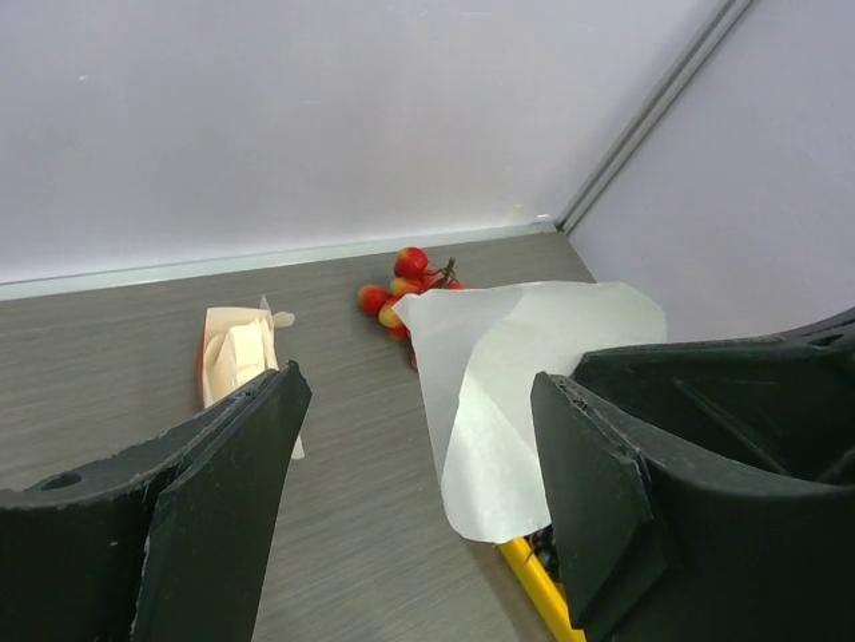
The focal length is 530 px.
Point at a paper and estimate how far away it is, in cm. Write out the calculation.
Location: (235, 351)
Opposite edges: (200, 347), (277, 360)
Span in the image = √((277 − 200)² + (360 − 347)²) = 78 px
Actual span ≈ 6.5 cm
Depth = focal length × actual span ÷ span in the image = 530 × 6.5 ÷ 78 = 44.2 cm
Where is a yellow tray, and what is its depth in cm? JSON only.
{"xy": [541, 589], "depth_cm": 49.5}
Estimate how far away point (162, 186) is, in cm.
53.7
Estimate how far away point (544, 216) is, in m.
0.916
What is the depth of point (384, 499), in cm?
55.0
